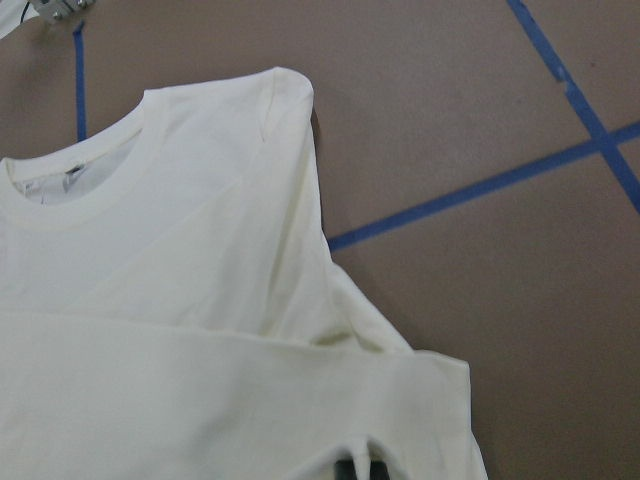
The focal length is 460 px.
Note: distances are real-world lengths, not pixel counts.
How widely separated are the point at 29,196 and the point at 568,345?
1.526ft

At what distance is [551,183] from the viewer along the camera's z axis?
0.989 ft

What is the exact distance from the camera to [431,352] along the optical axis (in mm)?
283

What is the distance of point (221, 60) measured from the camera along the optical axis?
43.3 centimetres

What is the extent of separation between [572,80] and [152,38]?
39.2cm

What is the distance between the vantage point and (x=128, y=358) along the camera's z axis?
0.341m

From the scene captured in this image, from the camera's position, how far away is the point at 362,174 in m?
0.344

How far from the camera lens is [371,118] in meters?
0.361

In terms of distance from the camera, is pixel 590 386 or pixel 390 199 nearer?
pixel 590 386

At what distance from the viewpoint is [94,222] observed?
40.3cm

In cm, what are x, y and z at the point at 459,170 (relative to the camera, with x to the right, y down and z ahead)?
(9.7, -4.8, 32.3)

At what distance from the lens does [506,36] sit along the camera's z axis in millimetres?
353

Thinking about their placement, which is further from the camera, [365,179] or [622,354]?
[365,179]

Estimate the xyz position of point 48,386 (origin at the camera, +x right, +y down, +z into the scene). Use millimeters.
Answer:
(-209, 113, 353)

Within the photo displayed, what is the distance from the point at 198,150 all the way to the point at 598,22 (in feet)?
1.067

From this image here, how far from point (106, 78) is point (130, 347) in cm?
28.6

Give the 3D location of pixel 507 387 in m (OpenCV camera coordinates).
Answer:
(0.107, 0.086, 0.265)

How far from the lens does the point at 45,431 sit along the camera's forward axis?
339mm

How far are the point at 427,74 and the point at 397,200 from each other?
110 millimetres

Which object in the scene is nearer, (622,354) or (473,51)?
(622,354)

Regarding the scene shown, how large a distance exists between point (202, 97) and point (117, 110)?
0.093 meters

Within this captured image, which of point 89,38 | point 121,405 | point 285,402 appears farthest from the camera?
point 89,38

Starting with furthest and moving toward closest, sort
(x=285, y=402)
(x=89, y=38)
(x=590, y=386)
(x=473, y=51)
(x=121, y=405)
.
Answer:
(x=89, y=38), (x=473, y=51), (x=121, y=405), (x=285, y=402), (x=590, y=386)
